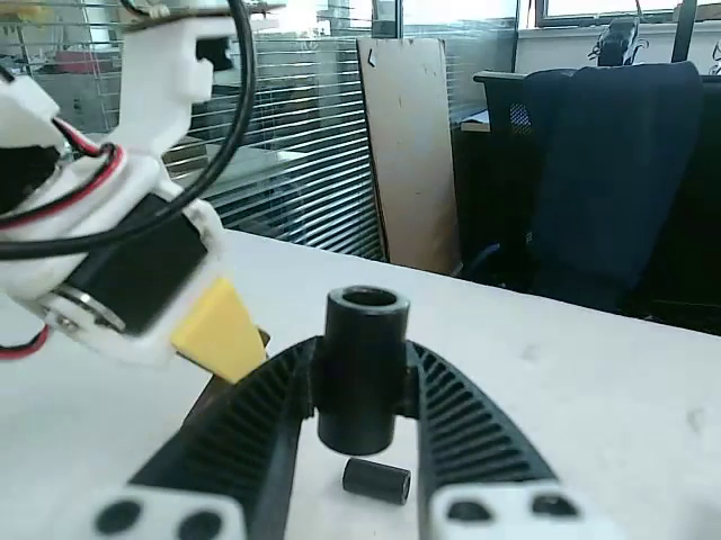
Distance from the spot at pixel [434, 325] to the loose sleeve near [374, 480]? Tell me briefly.
roughly 19.5cm

Does the loose sleeve near [374, 480] lie beyond 10cm of the camera? Return a boolean.
true

From where the camera stands, is the spot at pixel [368, 136] or the spot at pixel [28, 381] closer? Answer in a sentence.
The spot at pixel [28, 381] is the nearer one.

Would the spot at pixel [434, 325] be farther from the viewpoint than the spot at pixel [393, 352]? Return a boolean.
true

Which of these is closer to the viewer: the spot at pixel [531, 122] or the spot at pixel [150, 492]? Answer in a sentence.
The spot at pixel [150, 492] is the nearer one.

distance from the spot at pixel [150, 492] to the spot at pixel [468, 421]? Tell me briefly.
Roughly 5.5cm in a straight line.

